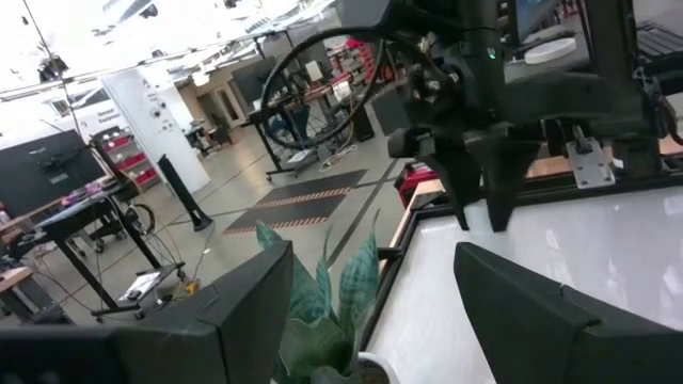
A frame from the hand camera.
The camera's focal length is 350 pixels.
To face the white pot at pixel [378, 358] head-on, the hand should translate 0.023 m right and 0.219 m down.
The gripper's remaining advance to be level with the white pot at pixel [378, 358] is 0.174 m.
